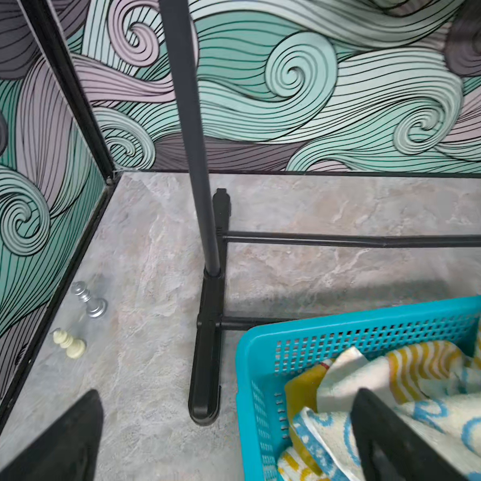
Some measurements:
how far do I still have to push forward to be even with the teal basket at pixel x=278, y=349 approx. 17.6 cm
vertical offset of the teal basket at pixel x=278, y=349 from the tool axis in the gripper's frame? down: 16.5 cm
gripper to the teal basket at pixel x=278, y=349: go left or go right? right
